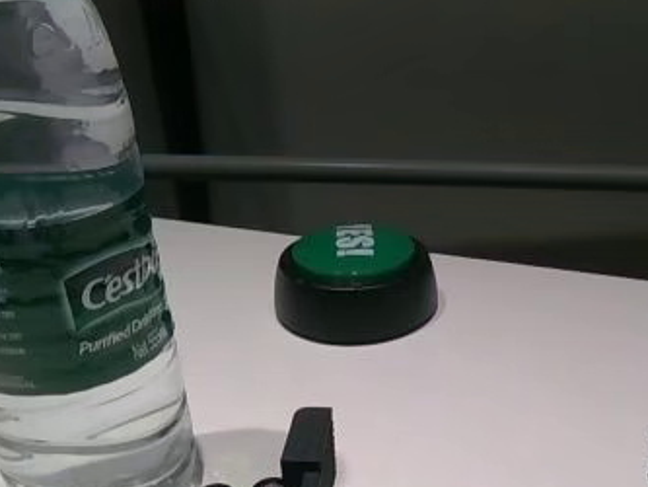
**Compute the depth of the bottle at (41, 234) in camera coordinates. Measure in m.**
0.218 metres

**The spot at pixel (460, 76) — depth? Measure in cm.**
88.4 centimetres

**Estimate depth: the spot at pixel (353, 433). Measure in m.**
0.314 metres

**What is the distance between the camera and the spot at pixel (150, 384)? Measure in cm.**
25.0 centimetres

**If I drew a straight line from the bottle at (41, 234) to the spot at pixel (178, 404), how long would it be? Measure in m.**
0.078 metres

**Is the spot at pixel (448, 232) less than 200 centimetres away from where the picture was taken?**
yes

